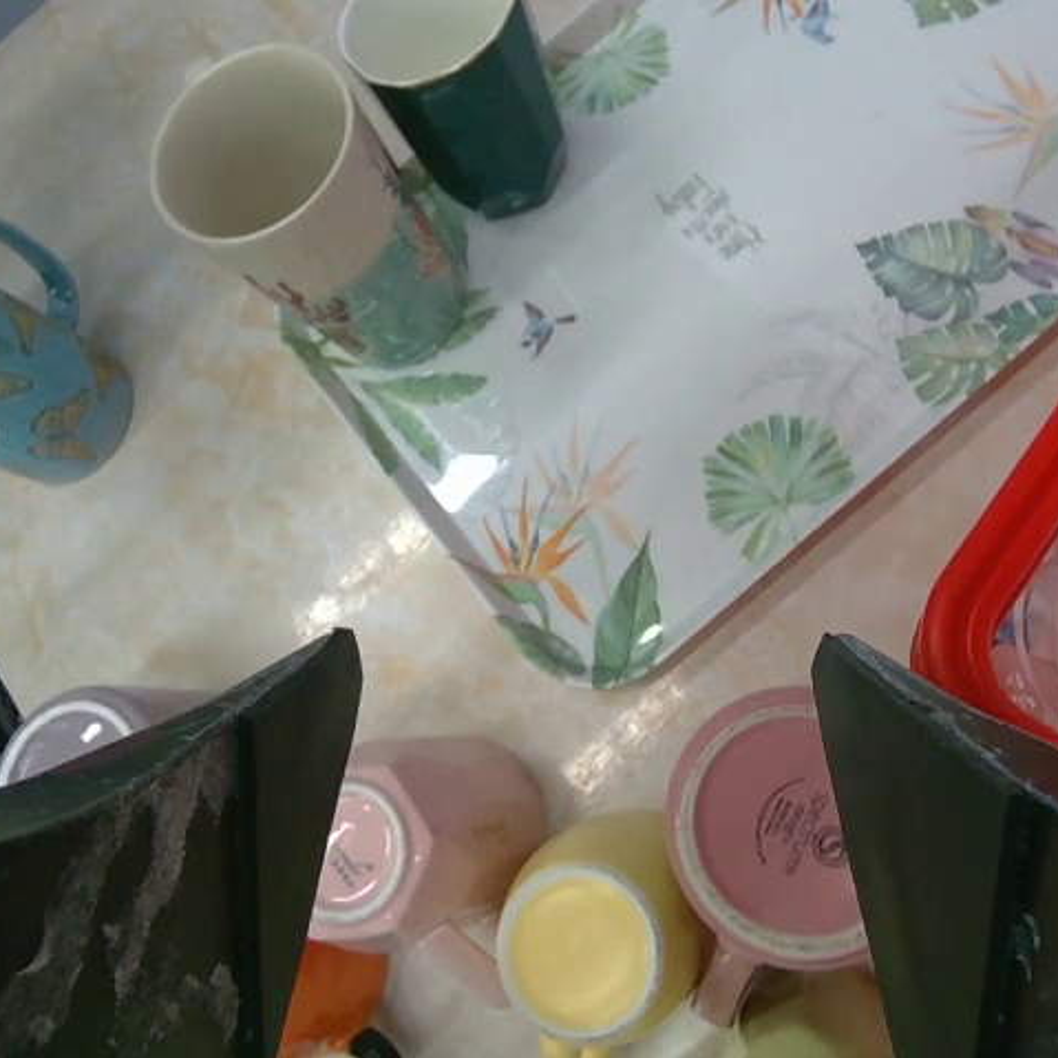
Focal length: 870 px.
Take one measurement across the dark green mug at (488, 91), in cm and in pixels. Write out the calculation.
Actual size: about 7.5 cm
Edges: (392, 118), (547, 76)
Size in the image = sqrt((547 - 392)^2 + (118 - 76)^2) = 161 px
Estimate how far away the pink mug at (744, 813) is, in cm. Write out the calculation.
Actual size: about 7.8 cm
Edges: (721, 709), (779, 965)
Size in the image = sqrt((779 - 721)^2 + (965 - 709)^2) = 262 px
Depth = focal length * actual size / size in the image = 870 * 7.8 / 262 = 25.9 cm
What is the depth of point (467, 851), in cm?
31.8
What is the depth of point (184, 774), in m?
0.09
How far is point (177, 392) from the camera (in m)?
0.50
